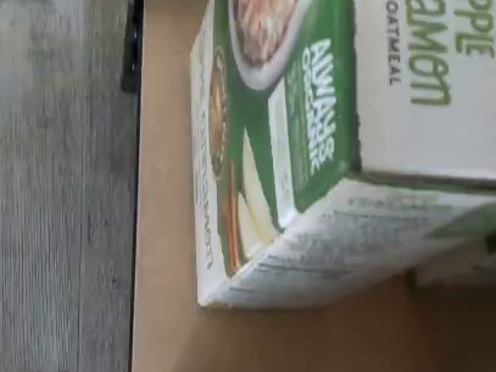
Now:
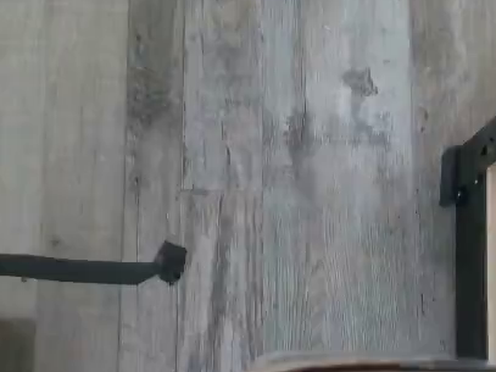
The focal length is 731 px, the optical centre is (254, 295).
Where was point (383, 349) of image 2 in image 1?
[24, 291]
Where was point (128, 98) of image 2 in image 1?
out of view
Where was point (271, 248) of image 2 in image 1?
out of view
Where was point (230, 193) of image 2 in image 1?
out of view
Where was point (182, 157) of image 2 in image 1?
out of view
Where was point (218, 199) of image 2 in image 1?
out of view
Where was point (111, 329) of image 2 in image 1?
out of view
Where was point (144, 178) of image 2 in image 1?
out of view
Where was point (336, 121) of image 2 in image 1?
out of view
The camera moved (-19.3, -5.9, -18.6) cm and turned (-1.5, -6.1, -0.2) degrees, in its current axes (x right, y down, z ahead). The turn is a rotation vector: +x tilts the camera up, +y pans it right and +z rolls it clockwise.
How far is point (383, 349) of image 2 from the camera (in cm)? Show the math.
In image 1: (24, 291)
Lens distortion: small
Without the rotation = (24, 291) rotated by (1.5, 6.1, 0.2) degrees = (107, 272)
Shift in x = 107 - 383 = -276 px
Pixels from centre = 107 - 254 = -147 px
Depth = (focal length * move right - pixels from centre * move ahead) / shift = (731 * (-19.3) - (-147) * (-18.6)) / (-276) = (-14108.3 - 2734.2) / (-276) = -16842.5 / (-276) = 61.0 cm
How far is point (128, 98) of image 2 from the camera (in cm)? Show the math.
In image 1: out of view, so can't triangulate
Estimated depth ~ 62.9 cm
